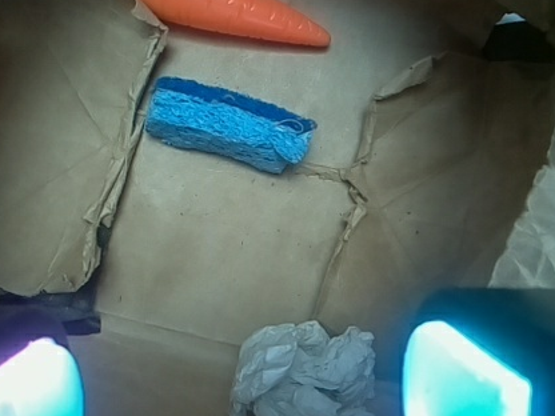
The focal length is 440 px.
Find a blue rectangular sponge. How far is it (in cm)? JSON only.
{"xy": [230, 123], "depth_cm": 17.6}
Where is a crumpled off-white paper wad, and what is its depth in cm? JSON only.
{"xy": [306, 392], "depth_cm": 14.6}
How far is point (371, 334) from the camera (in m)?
0.19
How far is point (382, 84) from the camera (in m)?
0.20
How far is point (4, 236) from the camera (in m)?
0.21
